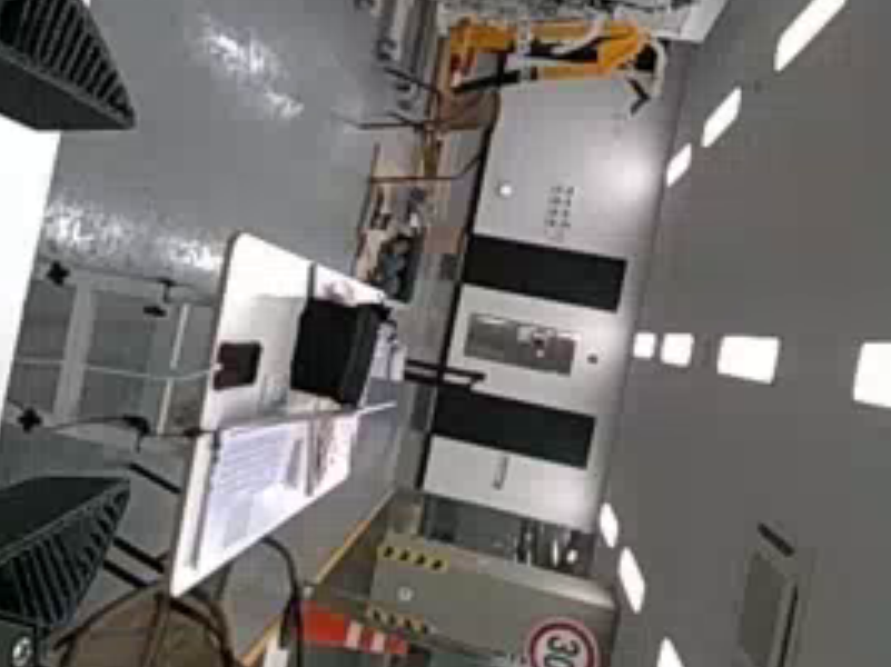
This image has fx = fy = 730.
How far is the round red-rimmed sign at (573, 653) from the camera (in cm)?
463.7
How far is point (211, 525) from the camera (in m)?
1.21
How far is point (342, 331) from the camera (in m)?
1.49
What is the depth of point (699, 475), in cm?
540.4
